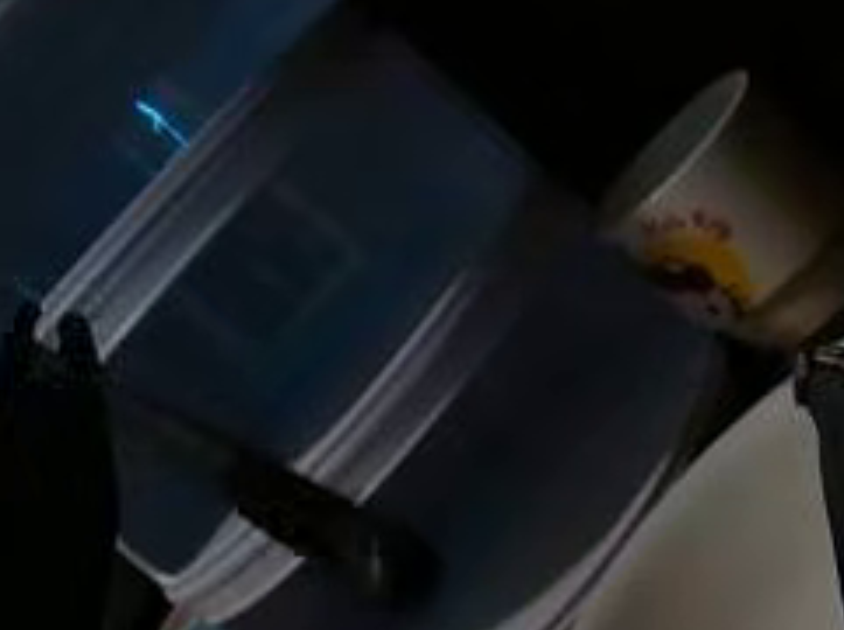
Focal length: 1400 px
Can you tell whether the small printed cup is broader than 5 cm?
yes
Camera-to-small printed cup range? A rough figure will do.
The camera is 50 cm from the small printed cup.
